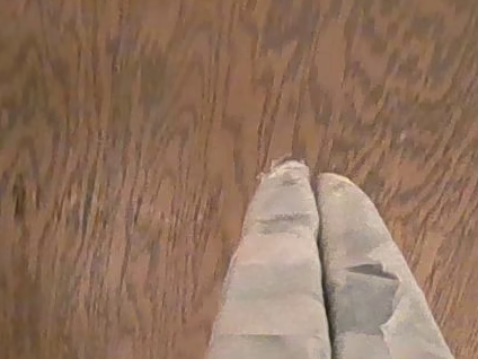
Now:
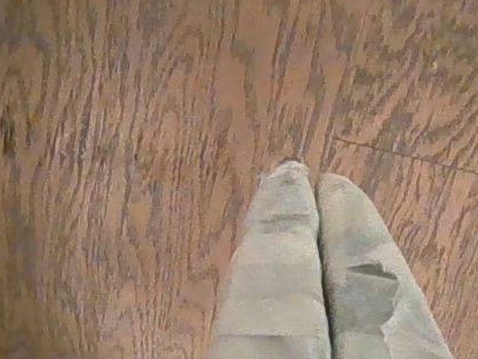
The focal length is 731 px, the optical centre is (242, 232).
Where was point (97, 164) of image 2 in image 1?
[100, 225]
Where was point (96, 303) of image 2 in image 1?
[95, 356]
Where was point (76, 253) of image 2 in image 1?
[78, 308]
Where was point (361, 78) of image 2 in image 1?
[337, 147]
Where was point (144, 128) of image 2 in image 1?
[144, 192]
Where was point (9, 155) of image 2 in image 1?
[20, 217]
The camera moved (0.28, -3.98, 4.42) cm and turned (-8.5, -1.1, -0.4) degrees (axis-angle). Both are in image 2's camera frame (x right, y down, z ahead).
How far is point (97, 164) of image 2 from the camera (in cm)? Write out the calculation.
Same point in image 1: (100, 225)
Lens distortion: small
Corrected for the turn = (100, 225) rotated by (8.5, 1.1, 0.4) degrees = (113, 115)
Disparity in y = 115 − 164 = -49 px
Pixels from centre = 115 − 232 = -117 px
Depth = (focal length × move down − pixels from centre × move ahead) / disparity = (731 × (-3.98) − (-117) × 4.42) / (-49) = (-2909.38 − (-517.14)) / (-49) = -2392.24 / (-49) = 48.8 cm
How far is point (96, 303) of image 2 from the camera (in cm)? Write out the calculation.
Same point in image 1: (95, 356)
Lens distortion: small
Corrected for the turn = (95, 356) rotated by (8.5, 1.1, 0.4) degrees = (111, 245)
Disparity in y = 245 − 303 = -58 px
Pixels from centre = 245 − 232 = 13 px
Depth = (focal length × move down − pixels from centre × move ahead) / disparity = (731 × (-3.98) − 13 × 4.42) / (-58) = (-2909.38 − 57.46) / (-58) = -2966.84 / (-58) = 51.2 cm
